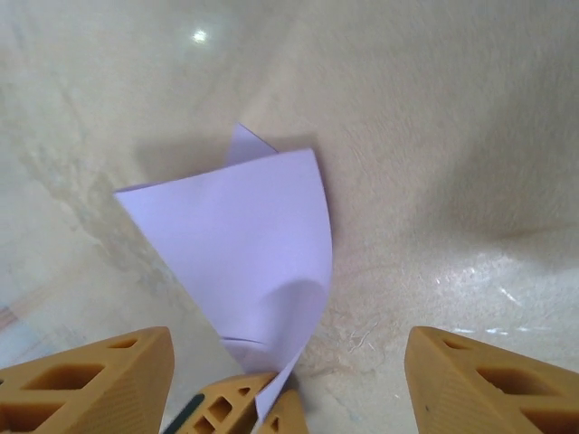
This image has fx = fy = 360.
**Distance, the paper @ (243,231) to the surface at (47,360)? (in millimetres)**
About 88 millimetres

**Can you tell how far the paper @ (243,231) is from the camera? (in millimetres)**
About 151 millimetres

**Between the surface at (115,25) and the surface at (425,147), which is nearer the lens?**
The surface at (425,147)

